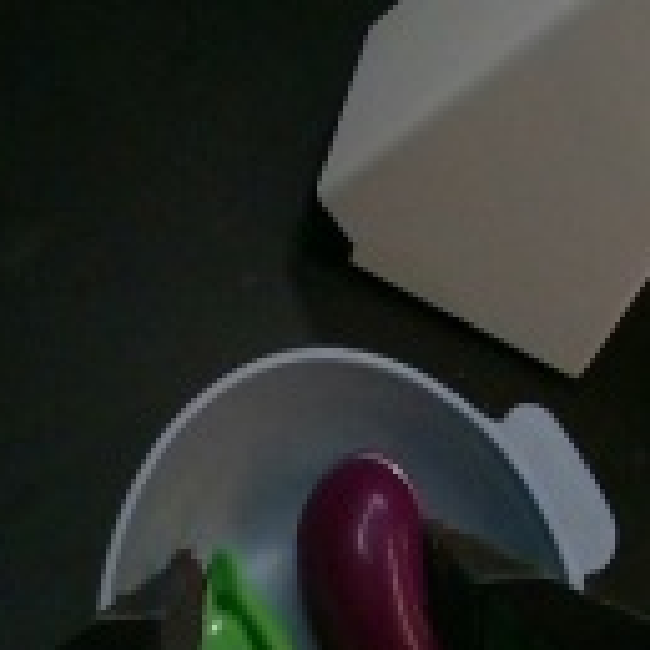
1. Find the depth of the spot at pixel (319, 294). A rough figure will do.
0.36 m
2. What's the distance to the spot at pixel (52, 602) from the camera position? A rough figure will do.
0.29 m
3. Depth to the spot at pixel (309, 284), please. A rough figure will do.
0.36 m
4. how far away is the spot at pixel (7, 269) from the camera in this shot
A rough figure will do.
0.34 m
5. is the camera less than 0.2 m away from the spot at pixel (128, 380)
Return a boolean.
false
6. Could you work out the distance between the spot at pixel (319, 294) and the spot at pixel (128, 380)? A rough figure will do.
0.09 m
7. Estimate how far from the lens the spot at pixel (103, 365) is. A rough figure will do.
0.33 m
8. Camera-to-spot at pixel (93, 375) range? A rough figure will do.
0.32 m
